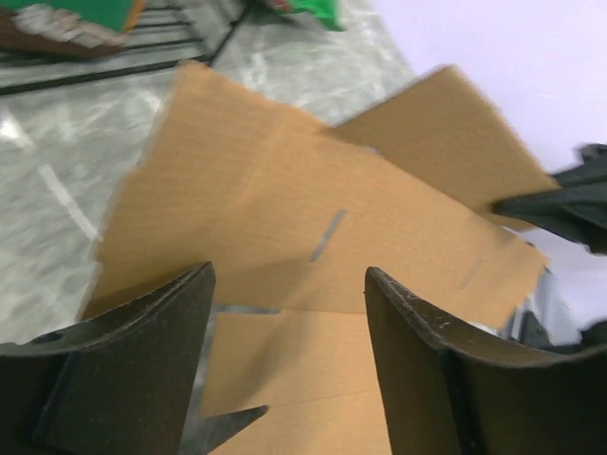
**Question:** Camera view: the cardboard at column 249, row 187 left or right of the gripper?
**Answer:** left

**Question:** What's the remaining forward stroke to the cardboard at column 249, row 187?
**Answer:** about 0.021 meters

